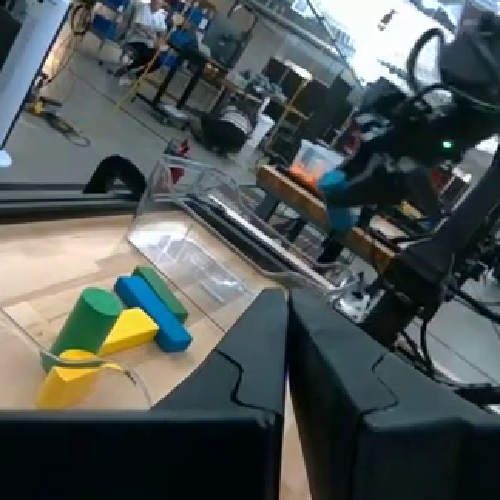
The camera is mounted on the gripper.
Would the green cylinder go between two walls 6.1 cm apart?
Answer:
Yes
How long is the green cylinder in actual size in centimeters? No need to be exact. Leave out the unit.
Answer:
4
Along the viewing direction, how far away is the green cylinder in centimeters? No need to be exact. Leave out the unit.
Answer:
32
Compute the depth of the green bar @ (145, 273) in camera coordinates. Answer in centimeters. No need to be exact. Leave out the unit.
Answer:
51
